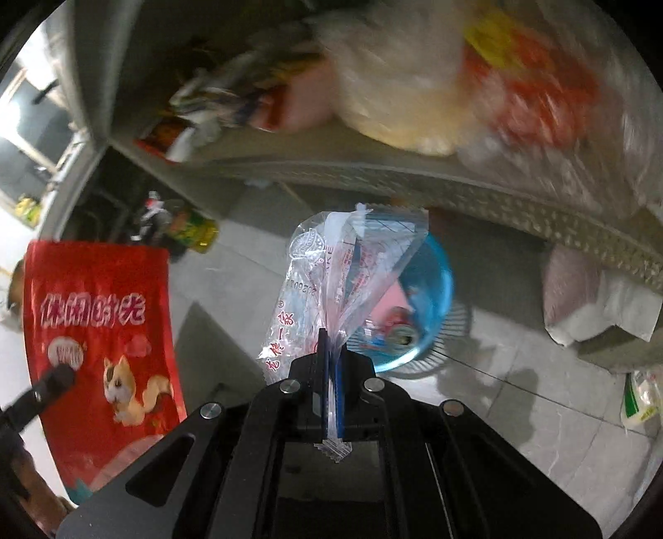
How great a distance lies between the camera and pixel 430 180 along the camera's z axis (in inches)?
8.92

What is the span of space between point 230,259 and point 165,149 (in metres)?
0.503

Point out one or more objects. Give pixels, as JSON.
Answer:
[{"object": "crinkly clear wrapper", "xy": [327, 282]}, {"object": "red snack bag", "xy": [99, 344]}]

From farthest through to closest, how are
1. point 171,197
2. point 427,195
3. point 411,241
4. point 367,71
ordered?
point 171,197
point 427,195
point 367,71
point 411,241

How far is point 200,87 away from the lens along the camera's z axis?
0.396 metres

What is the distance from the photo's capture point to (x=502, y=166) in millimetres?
140

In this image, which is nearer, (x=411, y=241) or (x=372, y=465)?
(x=411, y=241)

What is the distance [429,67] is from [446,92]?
0.025 meters

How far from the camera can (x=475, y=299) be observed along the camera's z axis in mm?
479

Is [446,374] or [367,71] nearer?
[367,71]

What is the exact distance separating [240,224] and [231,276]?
0.238 meters

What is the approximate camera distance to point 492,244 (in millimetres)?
494

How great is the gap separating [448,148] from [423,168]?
35 millimetres

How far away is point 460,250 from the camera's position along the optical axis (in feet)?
1.741

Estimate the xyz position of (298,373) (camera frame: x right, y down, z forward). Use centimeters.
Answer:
(-1.1, 3.6, 8.8)

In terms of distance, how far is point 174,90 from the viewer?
65.7 cm

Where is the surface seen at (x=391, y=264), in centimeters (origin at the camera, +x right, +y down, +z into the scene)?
(2.7, -0.4, 10.4)

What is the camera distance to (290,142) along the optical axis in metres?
0.362
